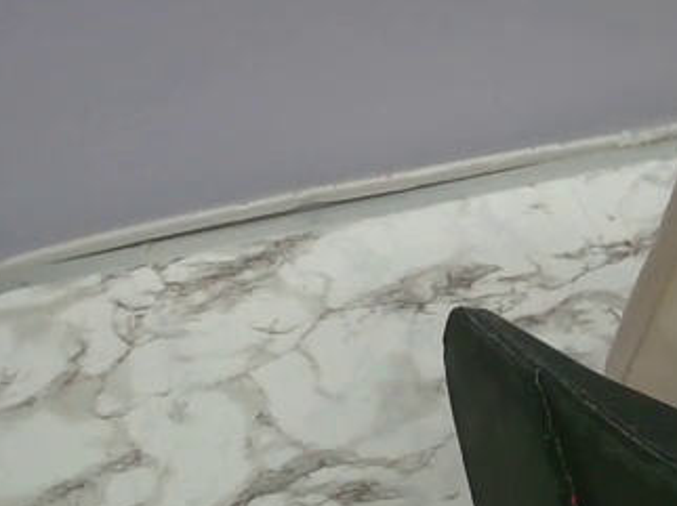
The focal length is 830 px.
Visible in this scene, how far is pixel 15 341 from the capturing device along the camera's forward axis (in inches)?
24.08

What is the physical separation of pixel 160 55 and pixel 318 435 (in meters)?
0.28

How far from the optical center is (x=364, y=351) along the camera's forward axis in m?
0.58

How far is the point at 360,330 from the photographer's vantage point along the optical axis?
59.5cm

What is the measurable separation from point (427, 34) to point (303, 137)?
12.3cm

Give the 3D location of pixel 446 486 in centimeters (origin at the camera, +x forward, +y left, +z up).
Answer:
(51.9, -6.5, -14.2)

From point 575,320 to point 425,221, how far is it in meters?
0.14

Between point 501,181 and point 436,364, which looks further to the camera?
point 501,181

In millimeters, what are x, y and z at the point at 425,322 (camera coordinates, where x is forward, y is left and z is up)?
(595, -60, -49)

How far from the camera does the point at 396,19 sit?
575 millimetres

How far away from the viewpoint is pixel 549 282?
1.994 ft

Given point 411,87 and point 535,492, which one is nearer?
point 535,492

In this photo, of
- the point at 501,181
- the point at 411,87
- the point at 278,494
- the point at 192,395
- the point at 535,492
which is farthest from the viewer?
the point at 501,181

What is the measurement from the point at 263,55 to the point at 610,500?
51.7 cm

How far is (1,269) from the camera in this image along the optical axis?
2.187ft

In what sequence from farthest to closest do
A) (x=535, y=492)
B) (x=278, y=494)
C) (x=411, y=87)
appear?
(x=411, y=87)
(x=278, y=494)
(x=535, y=492)

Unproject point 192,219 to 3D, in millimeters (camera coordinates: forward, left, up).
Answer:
(673, 121, 28)

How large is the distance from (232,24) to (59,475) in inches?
12.83

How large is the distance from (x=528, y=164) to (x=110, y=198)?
0.34 metres

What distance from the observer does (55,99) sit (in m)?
0.56

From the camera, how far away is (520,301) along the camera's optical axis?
599 mm

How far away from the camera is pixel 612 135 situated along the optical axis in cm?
69.2
